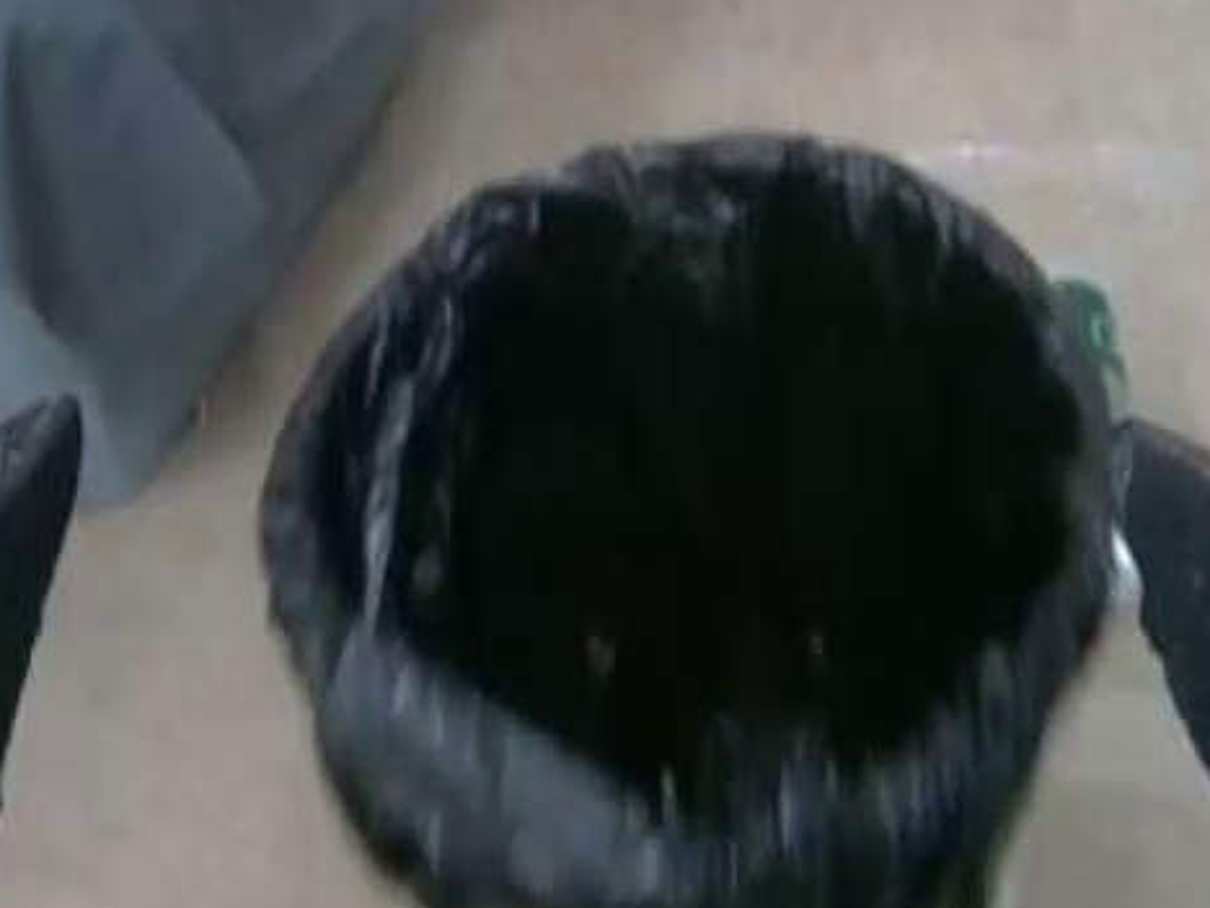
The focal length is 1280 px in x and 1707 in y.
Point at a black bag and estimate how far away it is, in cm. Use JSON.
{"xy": [686, 508], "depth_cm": 50.4}
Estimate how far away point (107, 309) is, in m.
0.742
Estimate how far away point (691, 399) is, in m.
0.484
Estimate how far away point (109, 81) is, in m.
0.695
